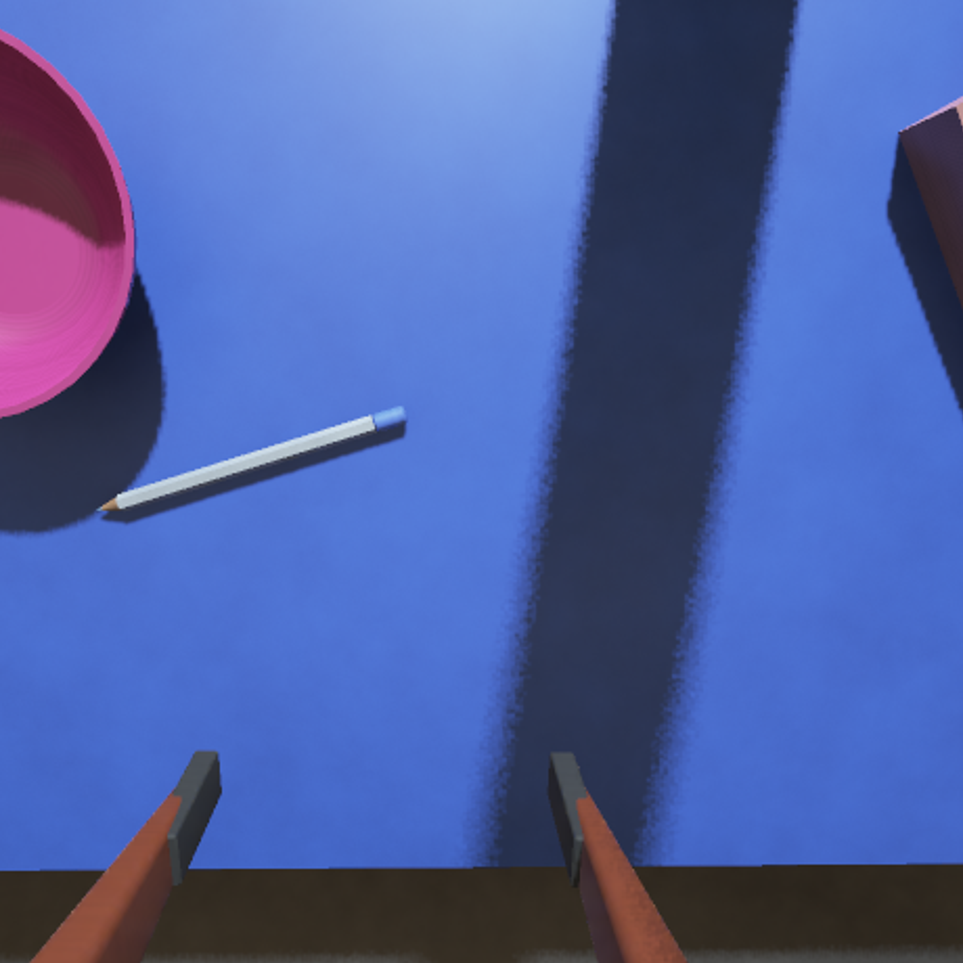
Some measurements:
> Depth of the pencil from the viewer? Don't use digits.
twenty-seven centimetres
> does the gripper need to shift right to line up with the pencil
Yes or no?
no
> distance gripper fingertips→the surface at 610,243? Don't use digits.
twenty-two centimetres
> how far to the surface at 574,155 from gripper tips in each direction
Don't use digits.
seven centimetres right; seventeen centimetres up; fifteen centimetres forward
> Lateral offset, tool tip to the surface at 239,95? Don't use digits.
six centimetres left
